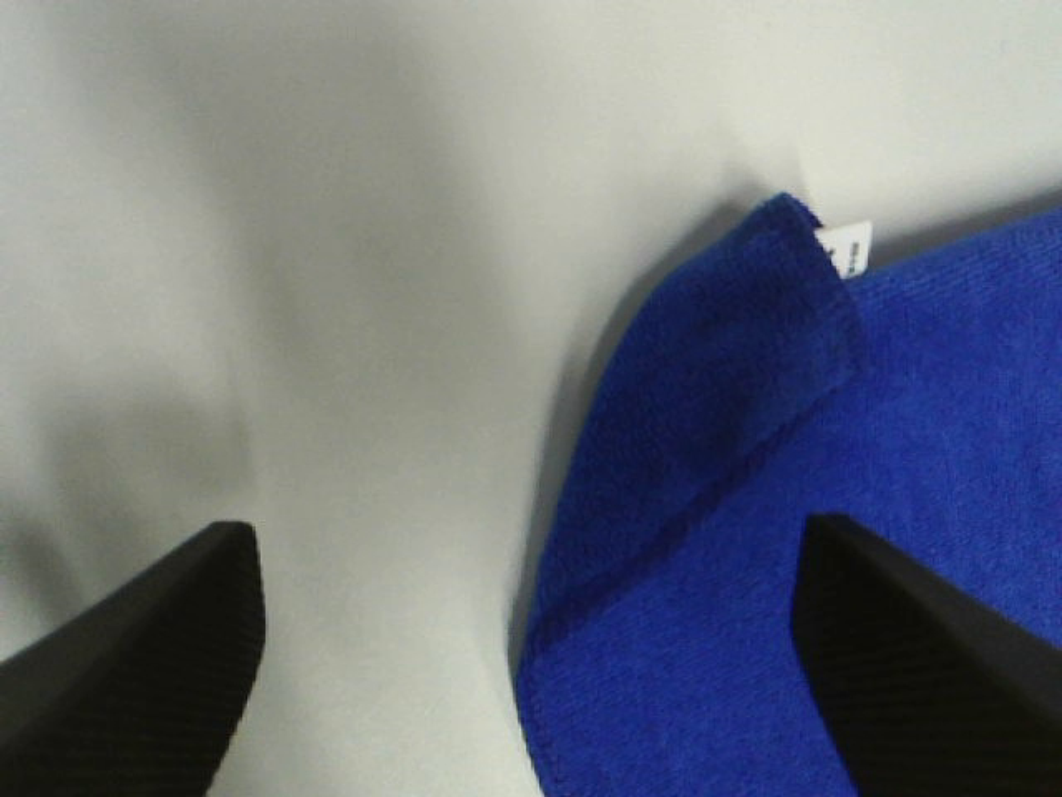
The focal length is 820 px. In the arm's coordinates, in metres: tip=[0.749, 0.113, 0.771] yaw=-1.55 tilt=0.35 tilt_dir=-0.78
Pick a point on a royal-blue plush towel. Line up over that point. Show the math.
Royal-blue plush towel: pixel (772, 391)
Spot straight below the gripper: (470, 499)
Offset right in the image ≈ 0.051 m
Offset up in the image ≈ 0.024 m
Image right, in the arm's axes = (cos(yaw), sin(yaw)) = (cos(-1.55), sin(-1.55)) = (0.021, -1.000)
Image up, in the arm's axes = (-sin(yaw), cos(yaw)) = (1.000, 0.021)
Move = offset right × image right + offset up × image up = 0.051 × (0.021, -1.000) + 0.024 × (1.000, 0.021) = (0.025, -0.050) m
New position = tip + move = (0.749, 0.113) + (0.025, -0.050) = (0.774, 0.063) m
Length of the move = √(0.025² + (-0.050)²) = 0.056 m
Already lined up (within 0.02 m)? 0.056 ≥ 0.02, so no
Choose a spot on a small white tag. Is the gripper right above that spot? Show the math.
Small white tag: pixel (847, 244)
Spot straight below the gripper: (470, 499)
Offset right in the image ≈ 0.069 m
Offset up in the image ≈ 0.051 m
Image right, in the arm's axes = (cos(yaw), sin(yaw)) = (cos(-1.55), sin(-1.55)) = (0.021, -1.000)
Image up, in the arm's axes = (-sin(yaw), cos(yaw)) = (1.000, 0.021)
Move = offset right × image right + offset up × image up = 0.069 × (0.021, -1.000) + 0.051 × (1.000, 0.021) = (0.052, -0.068) m
New position = tip + move = (0.749, 0.113) + (0.052, -0.068) = (0.801, 0.045) m
Length of the move = √(0.052² + (-0.068)²) = 0.086 m
Lined up (within 0.02 m)? 0.086 ≥ 0.02, so no
